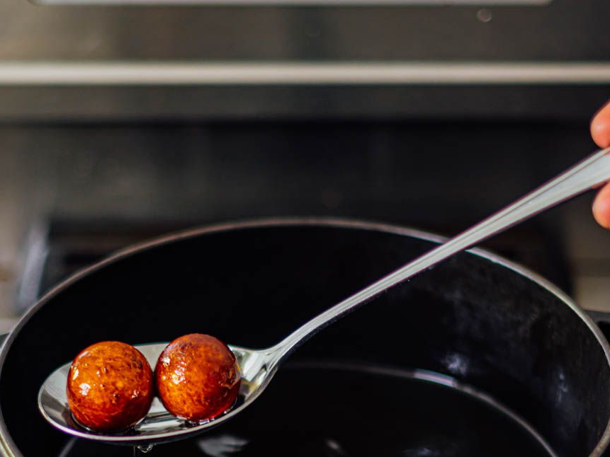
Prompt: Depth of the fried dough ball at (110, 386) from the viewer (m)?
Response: Roughly 0.617 metres from the viewpoint.

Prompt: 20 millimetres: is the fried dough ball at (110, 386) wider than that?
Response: yes

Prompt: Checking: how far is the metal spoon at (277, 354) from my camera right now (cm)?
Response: I'd estimate 66.3 centimetres.

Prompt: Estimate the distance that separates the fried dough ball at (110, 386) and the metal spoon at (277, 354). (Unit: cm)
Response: Close to 8.6 centimetres.

